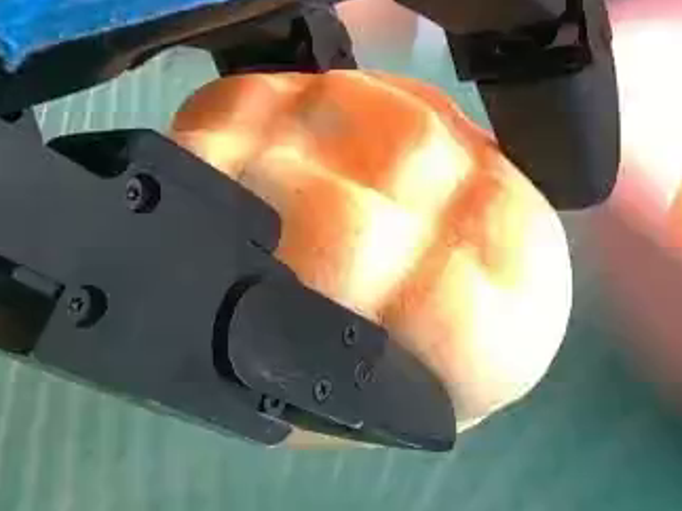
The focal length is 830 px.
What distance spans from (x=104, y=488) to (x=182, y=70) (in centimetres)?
24.4

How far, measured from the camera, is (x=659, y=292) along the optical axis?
0.662 feet

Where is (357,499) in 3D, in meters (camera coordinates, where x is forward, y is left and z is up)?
(0.247, -0.006, -0.070)

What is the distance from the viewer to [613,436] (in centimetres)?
26.8

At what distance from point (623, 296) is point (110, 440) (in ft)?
0.505

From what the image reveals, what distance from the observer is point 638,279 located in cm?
20.6

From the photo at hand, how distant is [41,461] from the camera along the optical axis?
252 mm

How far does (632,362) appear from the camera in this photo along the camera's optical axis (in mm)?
293

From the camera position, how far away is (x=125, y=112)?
15.64 inches

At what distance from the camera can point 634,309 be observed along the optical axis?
21.4 centimetres

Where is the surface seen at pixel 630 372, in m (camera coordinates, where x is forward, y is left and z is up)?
(0.289, -0.103, -0.042)

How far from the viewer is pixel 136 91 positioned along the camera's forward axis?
1.354 feet

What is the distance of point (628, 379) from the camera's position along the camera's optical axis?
0.287 meters

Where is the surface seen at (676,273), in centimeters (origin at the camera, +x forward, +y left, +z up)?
(19.3, -8.1, -0.5)
